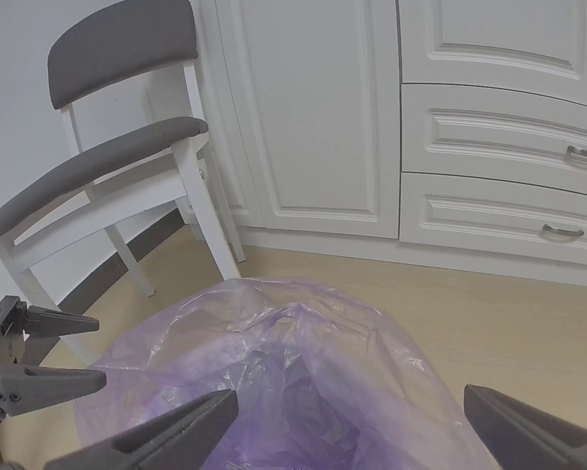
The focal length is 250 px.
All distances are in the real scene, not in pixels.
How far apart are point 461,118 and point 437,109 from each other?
49 millimetres

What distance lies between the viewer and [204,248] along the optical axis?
0.958 metres

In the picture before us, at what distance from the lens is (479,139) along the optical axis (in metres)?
0.383

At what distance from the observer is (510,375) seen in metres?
0.293

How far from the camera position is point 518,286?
45.6 centimetres

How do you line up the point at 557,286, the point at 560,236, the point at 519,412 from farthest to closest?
the point at 557,286 > the point at 560,236 > the point at 519,412

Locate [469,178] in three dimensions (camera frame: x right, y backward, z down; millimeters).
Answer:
(357, -430, -128)

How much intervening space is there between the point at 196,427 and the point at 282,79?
0.610 m

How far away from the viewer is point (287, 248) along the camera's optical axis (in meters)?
0.816

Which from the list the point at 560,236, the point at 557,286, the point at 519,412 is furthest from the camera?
the point at 557,286

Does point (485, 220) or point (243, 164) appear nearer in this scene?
point (485, 220)

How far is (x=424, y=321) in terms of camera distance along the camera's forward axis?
459 mm

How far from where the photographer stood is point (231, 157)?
2.291 ft

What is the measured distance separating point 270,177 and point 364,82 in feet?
1.106

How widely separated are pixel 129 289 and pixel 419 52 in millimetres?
1080

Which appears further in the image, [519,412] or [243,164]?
[243,164]

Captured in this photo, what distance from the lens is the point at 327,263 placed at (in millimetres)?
715

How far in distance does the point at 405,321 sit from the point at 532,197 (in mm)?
391

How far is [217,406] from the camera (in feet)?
0.250

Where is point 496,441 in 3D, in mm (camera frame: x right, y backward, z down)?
(62, -45, 65)

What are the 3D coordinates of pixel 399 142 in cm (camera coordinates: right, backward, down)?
(21.1, -47.3, -19.8)

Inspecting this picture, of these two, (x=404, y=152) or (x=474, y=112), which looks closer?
(x=474, y=112)

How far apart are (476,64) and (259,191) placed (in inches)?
23.54
